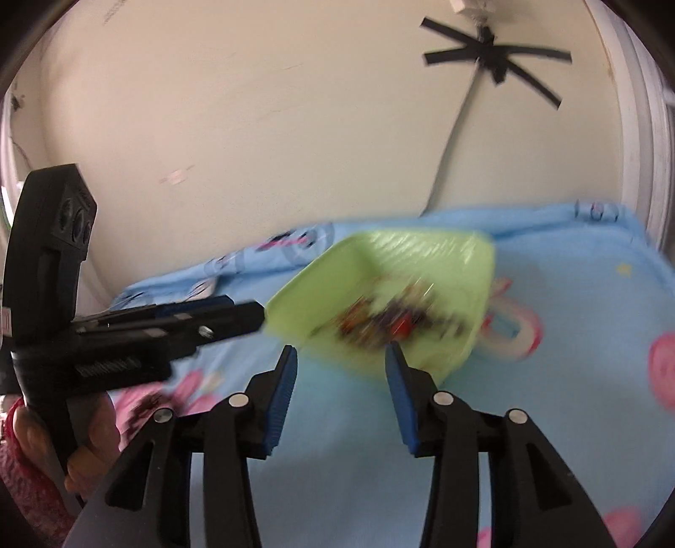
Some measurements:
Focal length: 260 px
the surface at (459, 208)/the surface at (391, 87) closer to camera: the surface at (391, 87)
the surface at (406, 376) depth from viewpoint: 0.09 m
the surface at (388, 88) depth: 0.24 m
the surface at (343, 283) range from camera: 0.29 m
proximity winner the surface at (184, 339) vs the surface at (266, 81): the surface at (184, 339)
